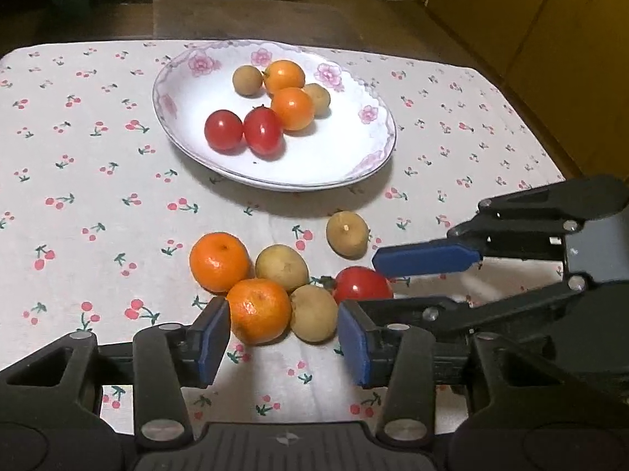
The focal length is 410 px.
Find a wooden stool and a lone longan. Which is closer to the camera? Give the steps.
Wooden stool: at (250, 20), depth ≈ 46.8 cm
Lone longan: at (348, 234), depth ≈ 24.5 cm
Comparison: 24.5 < 46.8
Closer to the camera: lone longan
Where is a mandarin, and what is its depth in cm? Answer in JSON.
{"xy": [258, 310], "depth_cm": 19.4}
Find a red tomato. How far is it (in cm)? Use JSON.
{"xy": [362, 285], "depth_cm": 21.7}
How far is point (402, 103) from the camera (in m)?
0.391
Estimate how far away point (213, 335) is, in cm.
11.5
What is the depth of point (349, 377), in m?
0.207
